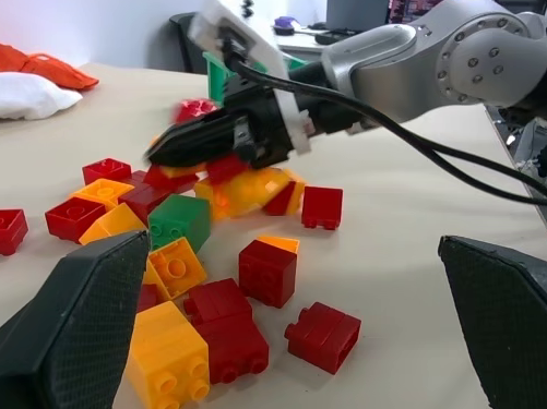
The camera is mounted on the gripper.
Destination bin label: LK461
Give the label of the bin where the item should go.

LK461

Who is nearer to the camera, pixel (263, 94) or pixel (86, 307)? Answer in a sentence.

Of pixel (263, 94) and pixel (86, 307), the lower depth value goes to pixel (86, 307).

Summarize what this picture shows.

A robot arm reaches over a pile of red, yellow and green toy building blocks on a pale table, seen between two dark gripper fingers.

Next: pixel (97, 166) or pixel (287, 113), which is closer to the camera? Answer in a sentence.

Of pixel (97, 166) and pixel (287, 113), the camera is closer to pixel (287, 113).

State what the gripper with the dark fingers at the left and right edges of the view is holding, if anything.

The gripper's dark fingers are open and do not appear to be holding anything.

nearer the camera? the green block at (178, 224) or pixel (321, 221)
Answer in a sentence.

Out of the green block at (178, 224) and pixel (321, 221), closest to the camera is the green block at (178, 224).

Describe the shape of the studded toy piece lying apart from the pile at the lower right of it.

Rectangular block with round studs

